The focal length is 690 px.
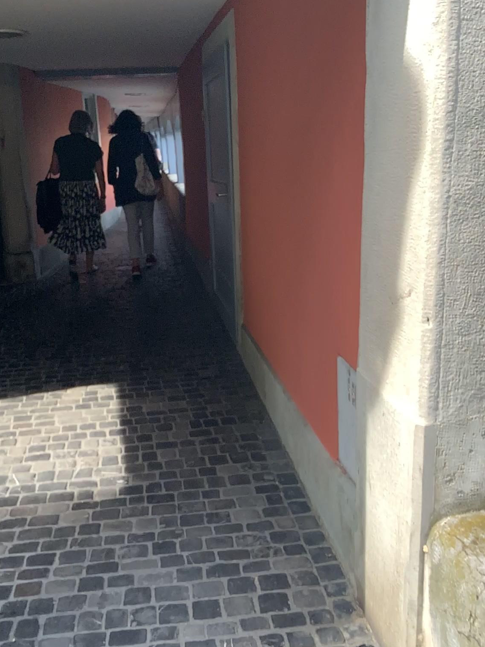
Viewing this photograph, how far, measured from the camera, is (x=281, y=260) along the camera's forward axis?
10.3ft

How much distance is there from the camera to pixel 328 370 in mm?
2365

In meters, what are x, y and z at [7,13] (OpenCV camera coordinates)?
(-1.37, -1.81, 4.08)

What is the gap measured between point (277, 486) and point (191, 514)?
1.39ft

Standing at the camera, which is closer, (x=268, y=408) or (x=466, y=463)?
(x=466, y=463)

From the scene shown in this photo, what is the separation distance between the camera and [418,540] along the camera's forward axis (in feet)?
5.44

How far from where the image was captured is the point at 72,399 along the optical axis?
12.8 ft

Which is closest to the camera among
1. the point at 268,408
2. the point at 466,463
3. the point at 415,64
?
the point at 415,64

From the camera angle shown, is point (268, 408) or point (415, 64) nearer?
point (415, 64)

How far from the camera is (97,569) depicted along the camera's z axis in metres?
2.36

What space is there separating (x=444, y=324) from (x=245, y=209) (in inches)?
101

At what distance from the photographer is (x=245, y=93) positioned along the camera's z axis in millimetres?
3730

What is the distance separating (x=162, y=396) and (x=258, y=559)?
5.46 feet

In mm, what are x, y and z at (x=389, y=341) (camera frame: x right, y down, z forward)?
(369, 45, 1725)

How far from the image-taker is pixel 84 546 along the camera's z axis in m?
2.49

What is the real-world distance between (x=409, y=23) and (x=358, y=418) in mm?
1147

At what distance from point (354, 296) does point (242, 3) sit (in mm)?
2210

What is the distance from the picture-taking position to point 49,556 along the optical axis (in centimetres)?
243

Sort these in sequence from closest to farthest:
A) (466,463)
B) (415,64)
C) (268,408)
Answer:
1. (415,64)
2. (466,463)
3. (268,408)

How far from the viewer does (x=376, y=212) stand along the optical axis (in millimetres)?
1758

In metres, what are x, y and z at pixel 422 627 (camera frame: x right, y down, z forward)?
(0.43, 0.73, 1.63)

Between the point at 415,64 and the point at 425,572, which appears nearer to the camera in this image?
the point at 415,64

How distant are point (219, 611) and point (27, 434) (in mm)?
1689
